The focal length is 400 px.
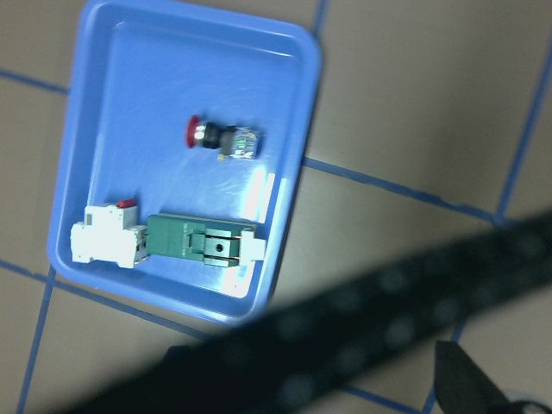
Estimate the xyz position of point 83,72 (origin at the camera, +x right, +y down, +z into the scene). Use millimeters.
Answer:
(-219, -153, 448)

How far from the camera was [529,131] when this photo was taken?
42.0cm

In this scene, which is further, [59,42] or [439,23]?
[59,42]

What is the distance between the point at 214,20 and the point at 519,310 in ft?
1.490

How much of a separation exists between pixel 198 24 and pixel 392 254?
12.90 inches

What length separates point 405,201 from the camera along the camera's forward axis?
1.451 ft

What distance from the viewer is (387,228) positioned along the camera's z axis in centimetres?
44.8

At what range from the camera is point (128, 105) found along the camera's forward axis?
1.535ft

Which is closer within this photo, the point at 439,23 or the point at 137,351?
the point at 439,23

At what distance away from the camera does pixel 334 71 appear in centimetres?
43.7

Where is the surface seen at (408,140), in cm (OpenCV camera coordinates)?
(14.1, -7.5, 43.5)

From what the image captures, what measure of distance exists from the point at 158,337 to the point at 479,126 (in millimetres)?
445

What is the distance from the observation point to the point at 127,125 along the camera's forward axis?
47.1 cm

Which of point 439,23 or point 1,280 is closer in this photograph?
point 439,23

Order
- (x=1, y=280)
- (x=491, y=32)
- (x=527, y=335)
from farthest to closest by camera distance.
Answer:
(x=1, y=280) > (x=527, y=335) > (x=491, y=32)

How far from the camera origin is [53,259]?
1.546 feet

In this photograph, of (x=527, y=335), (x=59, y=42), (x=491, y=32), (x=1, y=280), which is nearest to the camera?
(x=491, y=32)

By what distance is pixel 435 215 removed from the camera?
17.32 inches

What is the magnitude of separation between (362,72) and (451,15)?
10.5cm

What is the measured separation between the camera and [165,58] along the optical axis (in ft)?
1.498

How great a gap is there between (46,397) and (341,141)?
0.501m

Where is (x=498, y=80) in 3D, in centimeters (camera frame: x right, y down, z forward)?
(23.0, -13.4, 41.8)

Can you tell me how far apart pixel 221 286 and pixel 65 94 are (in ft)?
0.970
